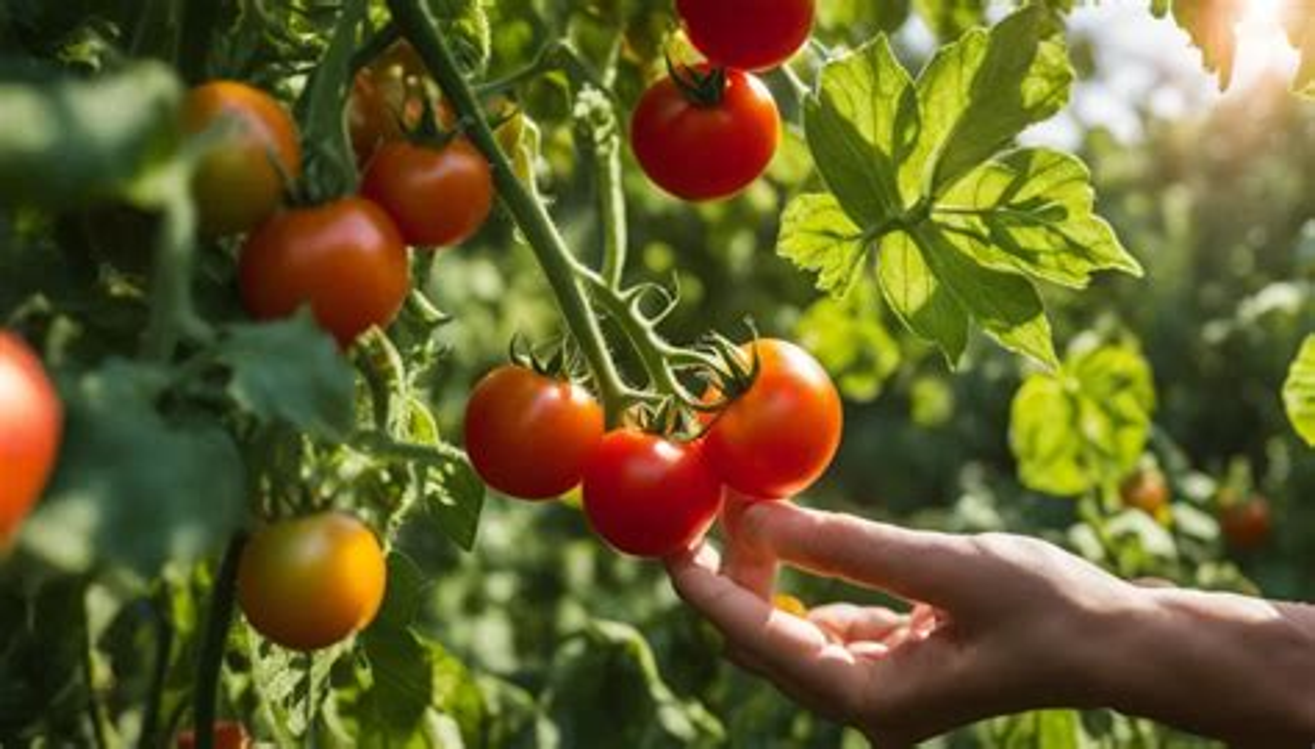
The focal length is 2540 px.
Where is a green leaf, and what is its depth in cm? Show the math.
Position in the image: (134, 478)
Edge pixels: (79, 570), (165, 373)
Apparent size = √((165 − 79)² + (570 − 373)²) = 215 px
Real size ≈ 5.0 cm
Distance = focal length × real size ÷ apparent size = 2540 × 5.0 ÷ 215 = 59.1 cm
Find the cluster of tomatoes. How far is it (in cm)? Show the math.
Position in the image: (656, 464)
Edge pixels: (470, 456), (839, 436)
Apparent size = √((839 − 470)² + (456 − 436)²) = 370 px
Real size ≈ 12.1 cm
Distance = focal length × real size ÷ apparent size = 2540 × 12.1 ÷ 370 = 83.1 cm
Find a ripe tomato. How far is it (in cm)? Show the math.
Position in the image: (328, 267)
Edge pixels: (239, 264), (409, 270)
Apparent size = √((409 − 239)² + (270 − 264)²) = 170 px
Real size ≈ 4.5 cm
Distance = focal length × real size ÷ apparent size = 2540 × 4.5 ÷ 170 = 67.2 cm
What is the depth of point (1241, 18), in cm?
88.4
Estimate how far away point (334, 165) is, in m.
0.707
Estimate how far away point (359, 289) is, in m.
0.682
